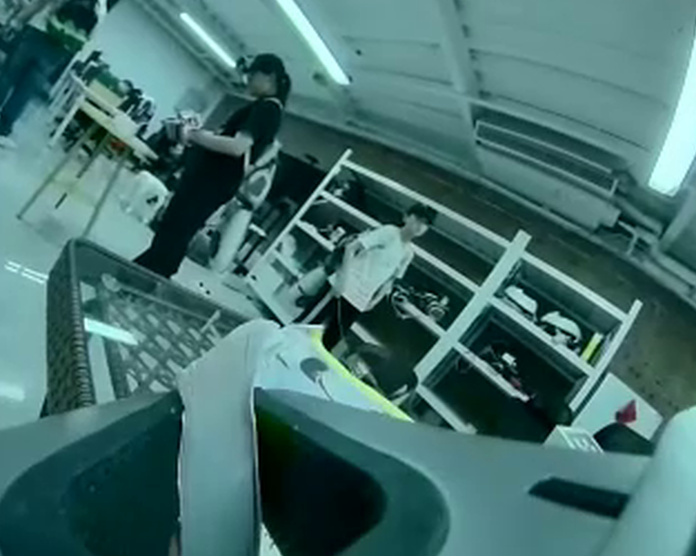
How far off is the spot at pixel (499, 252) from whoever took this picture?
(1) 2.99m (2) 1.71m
1
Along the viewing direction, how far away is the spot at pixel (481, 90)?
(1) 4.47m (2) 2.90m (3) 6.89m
2
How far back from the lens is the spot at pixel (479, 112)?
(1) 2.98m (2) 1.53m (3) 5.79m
1
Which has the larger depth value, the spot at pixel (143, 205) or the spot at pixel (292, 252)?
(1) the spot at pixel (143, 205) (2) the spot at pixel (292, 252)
2
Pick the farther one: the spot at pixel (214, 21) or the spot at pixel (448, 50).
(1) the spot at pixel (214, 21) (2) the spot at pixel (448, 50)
1
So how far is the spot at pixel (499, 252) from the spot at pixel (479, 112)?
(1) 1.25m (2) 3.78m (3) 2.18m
1
